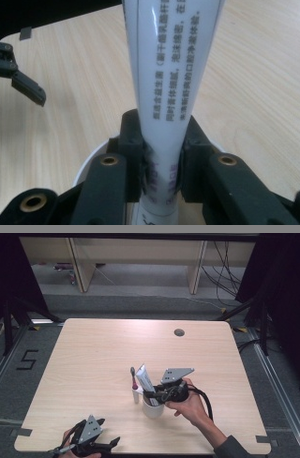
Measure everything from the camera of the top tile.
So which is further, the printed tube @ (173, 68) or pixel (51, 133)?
Pixel (51, 133).
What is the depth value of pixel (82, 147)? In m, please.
0.222 m.
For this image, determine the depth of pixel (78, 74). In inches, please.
11.8 in.
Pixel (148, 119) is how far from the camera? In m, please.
0.075 m.
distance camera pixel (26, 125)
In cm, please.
24.5 cm.
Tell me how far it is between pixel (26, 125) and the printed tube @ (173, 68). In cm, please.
23.9 cm.
